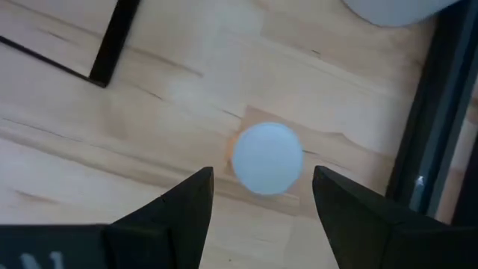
Edge to edge, how wide is the orange bottle at pixel (x=267, y=158)?
Roughly 26mm

